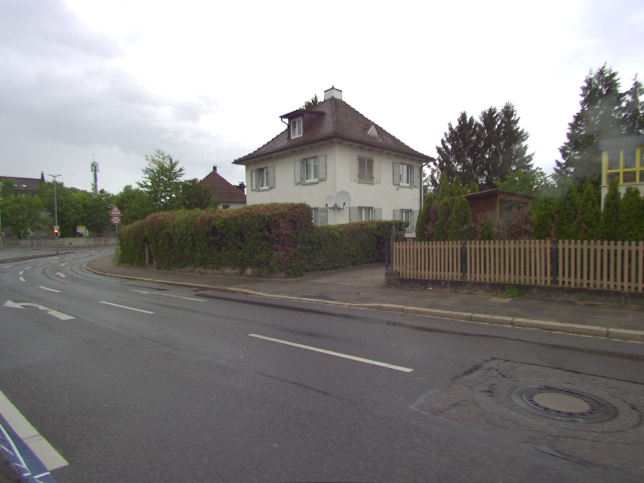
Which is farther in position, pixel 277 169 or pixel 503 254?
pixel 277 169

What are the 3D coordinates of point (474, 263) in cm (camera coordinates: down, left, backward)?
(53, -375, -984)

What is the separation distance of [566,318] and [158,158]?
3093 cm

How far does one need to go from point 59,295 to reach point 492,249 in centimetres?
1281

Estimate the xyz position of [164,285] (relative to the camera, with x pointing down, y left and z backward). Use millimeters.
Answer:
(1622, 6020, -15383)

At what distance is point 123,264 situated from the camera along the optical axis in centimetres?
2919

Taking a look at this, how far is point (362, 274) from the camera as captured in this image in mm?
14670

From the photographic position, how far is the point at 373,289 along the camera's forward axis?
10.9 m

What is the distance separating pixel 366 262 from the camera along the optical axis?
17.5m

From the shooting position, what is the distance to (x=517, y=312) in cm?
735

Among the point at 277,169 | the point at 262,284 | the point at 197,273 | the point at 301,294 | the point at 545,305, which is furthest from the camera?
the point at 277,169

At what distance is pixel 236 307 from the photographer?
15.6m

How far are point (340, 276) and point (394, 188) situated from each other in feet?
35.5

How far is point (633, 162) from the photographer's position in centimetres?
2239

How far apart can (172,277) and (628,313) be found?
1590 centimetres

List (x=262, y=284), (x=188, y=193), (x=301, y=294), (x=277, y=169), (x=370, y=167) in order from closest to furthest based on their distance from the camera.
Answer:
(x=301, y=294), (x=262, y=284), (x=370, y=167), (x=277, y=169), (x=188, y=193)

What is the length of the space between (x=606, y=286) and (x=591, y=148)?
33.5 meters

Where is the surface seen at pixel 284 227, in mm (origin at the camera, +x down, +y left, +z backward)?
(-476, 1280, -13646)

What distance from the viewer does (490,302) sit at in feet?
27.6

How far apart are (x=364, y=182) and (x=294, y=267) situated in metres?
9.08

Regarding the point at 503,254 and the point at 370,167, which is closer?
the point at 503,254

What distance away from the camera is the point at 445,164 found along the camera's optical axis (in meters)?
46.0

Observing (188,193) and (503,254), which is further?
(188,193)
